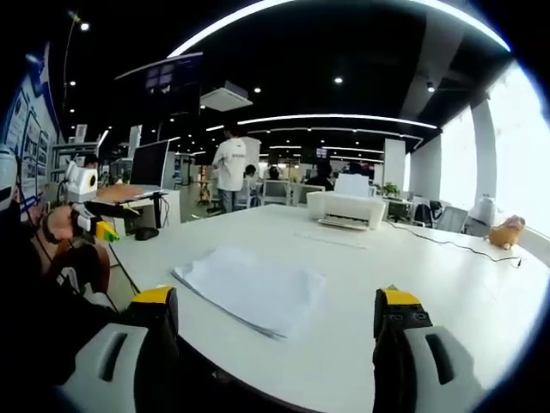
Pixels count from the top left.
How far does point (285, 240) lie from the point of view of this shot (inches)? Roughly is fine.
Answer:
25 in
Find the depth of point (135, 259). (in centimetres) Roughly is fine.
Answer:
37 cm
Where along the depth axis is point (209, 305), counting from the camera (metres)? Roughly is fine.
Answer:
0.27 m
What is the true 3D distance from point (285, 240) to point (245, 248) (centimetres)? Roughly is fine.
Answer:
16 cm
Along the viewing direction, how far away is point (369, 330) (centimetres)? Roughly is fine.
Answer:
21 cm
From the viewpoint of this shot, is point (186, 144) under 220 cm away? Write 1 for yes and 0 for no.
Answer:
0
